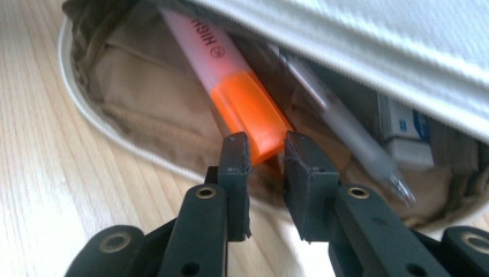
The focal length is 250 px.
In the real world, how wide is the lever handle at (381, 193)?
I can't see the lever handle here.
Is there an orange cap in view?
yes
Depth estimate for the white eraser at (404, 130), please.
4.5in
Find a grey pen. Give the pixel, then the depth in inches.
(346, 130), 4.5in
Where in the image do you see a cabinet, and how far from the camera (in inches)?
The camera can't see the cabinet from here.
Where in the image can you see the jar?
I can't find the jar in this picture.
